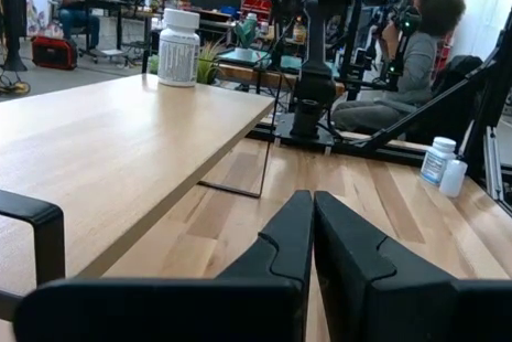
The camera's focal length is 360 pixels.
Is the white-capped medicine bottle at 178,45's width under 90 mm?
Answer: Yes.
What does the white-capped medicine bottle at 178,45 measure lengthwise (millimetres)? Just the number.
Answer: 92
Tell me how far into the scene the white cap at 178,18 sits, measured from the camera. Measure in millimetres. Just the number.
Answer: 434
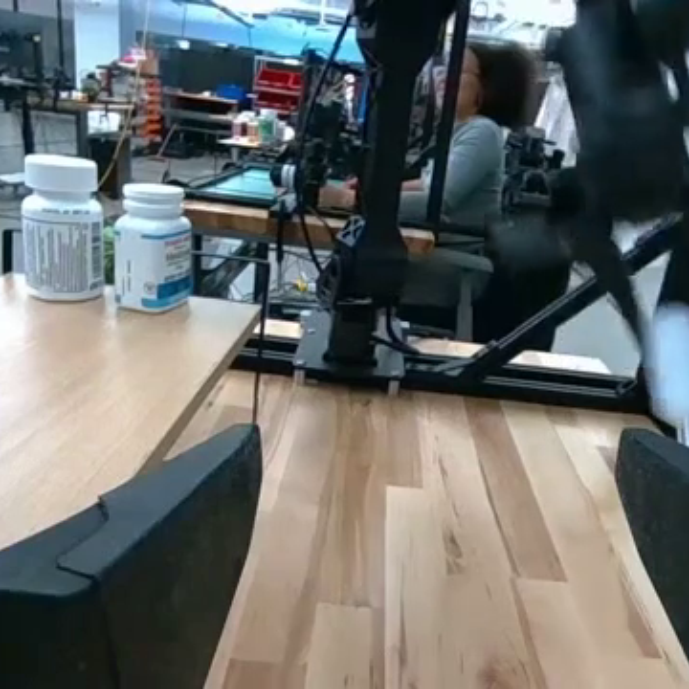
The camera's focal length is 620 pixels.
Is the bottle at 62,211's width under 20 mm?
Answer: No.
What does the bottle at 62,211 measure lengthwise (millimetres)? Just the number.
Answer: 94
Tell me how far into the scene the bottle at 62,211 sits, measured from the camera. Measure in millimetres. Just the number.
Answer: 392
